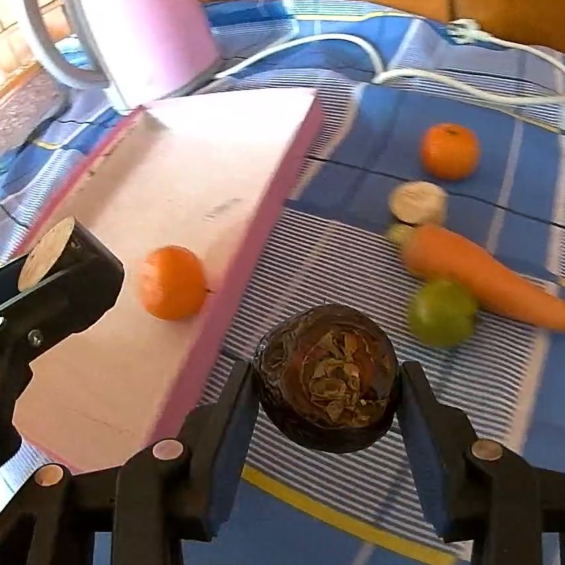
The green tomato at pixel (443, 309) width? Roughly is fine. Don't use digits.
thirty-one millimetres

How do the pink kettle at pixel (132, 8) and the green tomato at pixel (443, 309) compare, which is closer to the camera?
the green tomato

